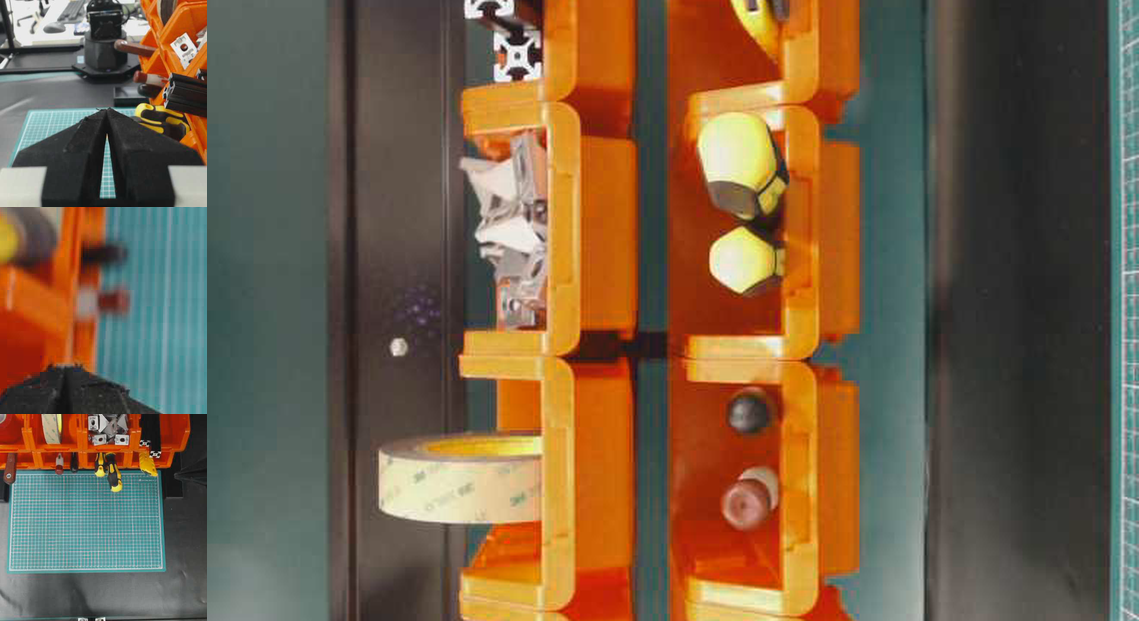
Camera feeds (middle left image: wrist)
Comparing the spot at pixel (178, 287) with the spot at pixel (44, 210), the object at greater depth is the spot at pixel (178, 287).
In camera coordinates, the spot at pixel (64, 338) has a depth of 12.0in.
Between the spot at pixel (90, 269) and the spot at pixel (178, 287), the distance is 7.6in.
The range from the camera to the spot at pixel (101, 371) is 22.4in.
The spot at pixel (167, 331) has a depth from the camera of 22.9in.
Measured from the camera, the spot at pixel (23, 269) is 13.4in away.
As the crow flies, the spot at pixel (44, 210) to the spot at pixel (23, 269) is 2.1in.
